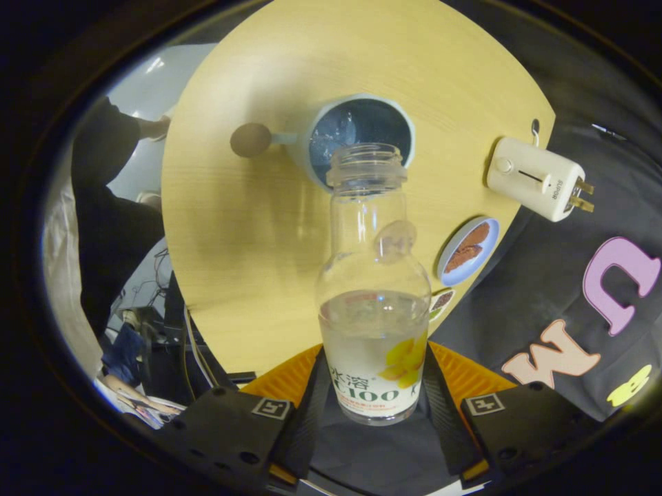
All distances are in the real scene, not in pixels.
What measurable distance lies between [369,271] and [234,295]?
10.84 inches

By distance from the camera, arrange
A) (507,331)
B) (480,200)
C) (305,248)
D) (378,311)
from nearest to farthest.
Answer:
1. (378,311)
2. (305,248)
3. (480,200)
4. (507,331)

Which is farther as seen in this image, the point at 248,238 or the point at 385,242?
the point at 248,238

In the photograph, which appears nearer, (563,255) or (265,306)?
(265,306)

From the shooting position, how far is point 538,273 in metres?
0.53

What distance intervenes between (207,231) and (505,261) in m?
0.91

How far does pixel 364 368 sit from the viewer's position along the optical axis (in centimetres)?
9.6

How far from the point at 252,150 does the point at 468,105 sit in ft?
1.10

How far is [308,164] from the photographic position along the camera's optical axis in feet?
0.46

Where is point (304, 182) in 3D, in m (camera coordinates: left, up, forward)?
(0.032, 0.084, 0.244)

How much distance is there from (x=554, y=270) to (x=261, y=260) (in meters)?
0.86

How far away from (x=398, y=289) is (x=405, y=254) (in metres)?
0.02

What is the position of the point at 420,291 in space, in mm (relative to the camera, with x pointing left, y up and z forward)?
(-41, -23, 97)

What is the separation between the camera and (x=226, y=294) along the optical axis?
0.993ft

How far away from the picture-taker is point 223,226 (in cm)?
24.2

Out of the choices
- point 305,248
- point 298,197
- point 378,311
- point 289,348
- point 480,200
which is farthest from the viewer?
point 289,348

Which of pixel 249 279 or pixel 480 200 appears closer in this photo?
pixel 249 279

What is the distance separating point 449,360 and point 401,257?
0.07 metres

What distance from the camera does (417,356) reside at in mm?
99

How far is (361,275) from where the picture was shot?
97mm

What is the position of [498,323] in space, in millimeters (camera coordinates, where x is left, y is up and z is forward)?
(-612, -329, 630)

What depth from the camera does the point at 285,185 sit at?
0.24 m

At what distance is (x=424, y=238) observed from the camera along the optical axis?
38.7 centimetres
